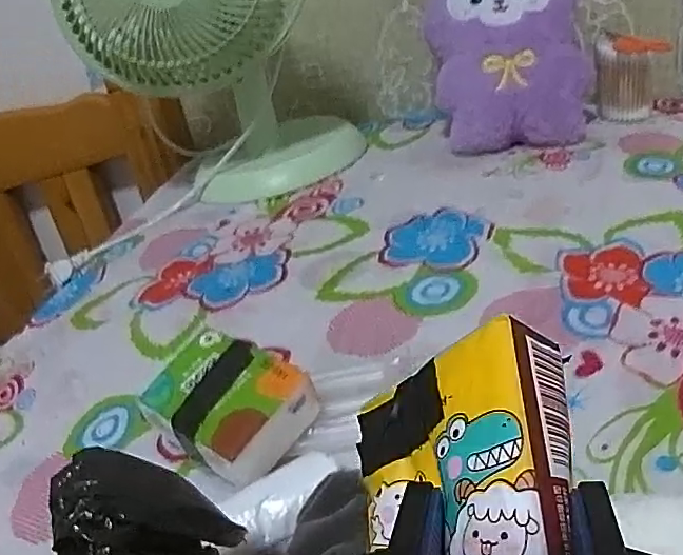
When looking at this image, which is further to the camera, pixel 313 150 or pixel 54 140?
pixel 54 140

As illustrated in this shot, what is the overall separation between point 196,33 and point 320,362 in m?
0.282

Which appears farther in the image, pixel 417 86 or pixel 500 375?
pixel 417 86

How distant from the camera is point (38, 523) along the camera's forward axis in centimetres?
28.5

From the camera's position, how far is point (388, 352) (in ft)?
1.086

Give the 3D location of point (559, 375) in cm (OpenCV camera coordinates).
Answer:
(4.4, 2.0, 12.5)

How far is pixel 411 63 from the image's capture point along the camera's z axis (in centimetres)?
65.6

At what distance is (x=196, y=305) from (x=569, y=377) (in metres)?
0.248

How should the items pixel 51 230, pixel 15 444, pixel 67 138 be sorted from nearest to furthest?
pixel 15 444, pixel 67 138, pixel 51 230

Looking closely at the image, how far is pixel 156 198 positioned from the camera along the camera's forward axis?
25.12 inches

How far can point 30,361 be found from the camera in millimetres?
421

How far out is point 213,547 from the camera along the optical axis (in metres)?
0.163

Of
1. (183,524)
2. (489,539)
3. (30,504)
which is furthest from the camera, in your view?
(30,504)

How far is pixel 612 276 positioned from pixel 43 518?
1.090 feet

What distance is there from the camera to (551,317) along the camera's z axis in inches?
12.63

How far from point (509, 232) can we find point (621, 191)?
0.096 m

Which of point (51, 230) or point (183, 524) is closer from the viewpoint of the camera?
point (183, 524)

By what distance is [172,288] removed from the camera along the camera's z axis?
1.492ft

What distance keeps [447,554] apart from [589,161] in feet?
1.443

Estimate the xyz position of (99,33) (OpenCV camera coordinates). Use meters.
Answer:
(-0.203, -0.195, 0.474)

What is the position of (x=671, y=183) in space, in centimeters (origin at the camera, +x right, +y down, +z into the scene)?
(23.4, -7.2, 42.2)

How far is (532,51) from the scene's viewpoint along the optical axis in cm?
50.3

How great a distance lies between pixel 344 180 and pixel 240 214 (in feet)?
0.301
